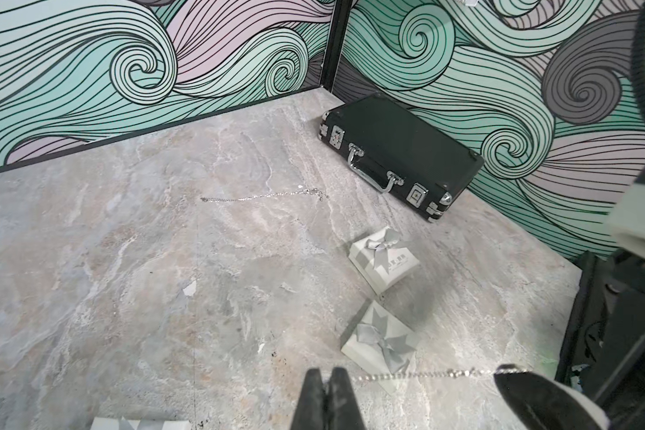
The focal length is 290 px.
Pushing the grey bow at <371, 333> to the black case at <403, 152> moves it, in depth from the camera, farther
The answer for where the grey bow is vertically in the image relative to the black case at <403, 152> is down.
